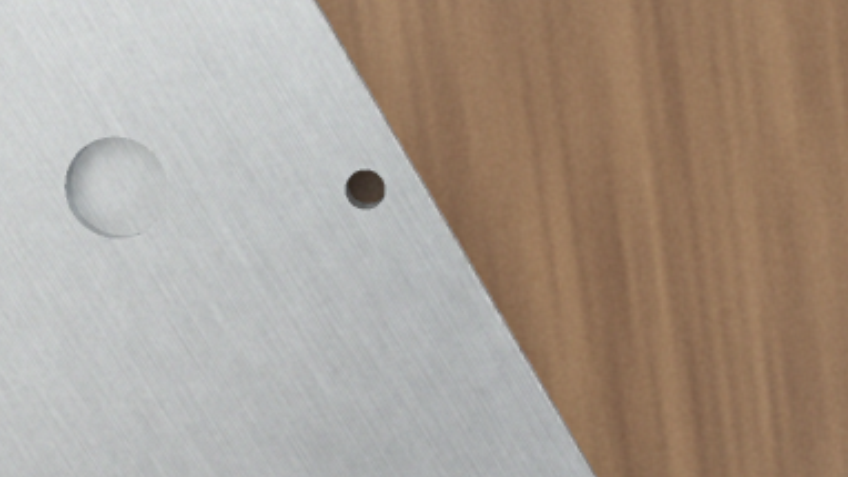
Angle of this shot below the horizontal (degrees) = 81
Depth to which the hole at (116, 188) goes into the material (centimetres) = 0.3
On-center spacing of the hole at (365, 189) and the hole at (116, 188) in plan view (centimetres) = 4.2
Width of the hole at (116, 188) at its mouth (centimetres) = 1.7
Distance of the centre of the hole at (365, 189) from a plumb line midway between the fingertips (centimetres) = 4.3
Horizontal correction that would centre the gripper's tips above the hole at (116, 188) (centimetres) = 7.1
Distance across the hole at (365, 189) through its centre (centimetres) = 0.7
